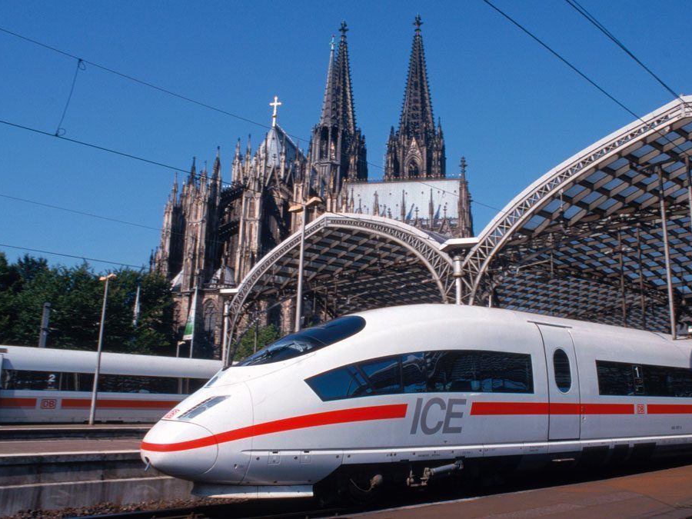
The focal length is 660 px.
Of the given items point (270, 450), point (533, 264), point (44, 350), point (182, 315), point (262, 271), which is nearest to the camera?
point (270, 450)

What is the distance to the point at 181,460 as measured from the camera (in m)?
8.98

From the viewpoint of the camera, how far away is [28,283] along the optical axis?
56859mm

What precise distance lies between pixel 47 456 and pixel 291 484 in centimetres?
461

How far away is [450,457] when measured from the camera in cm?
1053

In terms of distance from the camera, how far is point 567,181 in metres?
30.5

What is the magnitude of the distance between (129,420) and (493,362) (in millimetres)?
22840

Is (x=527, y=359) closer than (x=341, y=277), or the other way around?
(x=527, y=359)

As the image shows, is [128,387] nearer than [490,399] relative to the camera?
No

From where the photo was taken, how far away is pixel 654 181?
32.8 meters

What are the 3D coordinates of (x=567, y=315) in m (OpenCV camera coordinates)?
(19.51, 4.96, 57.36)

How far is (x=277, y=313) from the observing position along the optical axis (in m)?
77.1

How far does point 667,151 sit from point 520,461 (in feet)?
76.0

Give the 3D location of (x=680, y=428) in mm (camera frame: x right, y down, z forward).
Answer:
(7636, 3861, 14680)

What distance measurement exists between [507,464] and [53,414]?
73.6 feet

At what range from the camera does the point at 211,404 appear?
30.9 ft

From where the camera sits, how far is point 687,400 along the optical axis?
15.0 m

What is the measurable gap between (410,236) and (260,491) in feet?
96.7

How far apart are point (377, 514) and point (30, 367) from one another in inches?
897

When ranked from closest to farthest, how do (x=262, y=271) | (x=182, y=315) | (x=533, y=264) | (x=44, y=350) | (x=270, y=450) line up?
(x=270, y=450) < (x=44, y=350) < (x=533, y=264) < (x=262, y=271) < (x=182, y=315)

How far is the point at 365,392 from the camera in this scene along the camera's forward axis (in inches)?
392

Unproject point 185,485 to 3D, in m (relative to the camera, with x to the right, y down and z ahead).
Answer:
(-2.93, 4.15, 12.34)

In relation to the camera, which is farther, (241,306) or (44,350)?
(241,306)
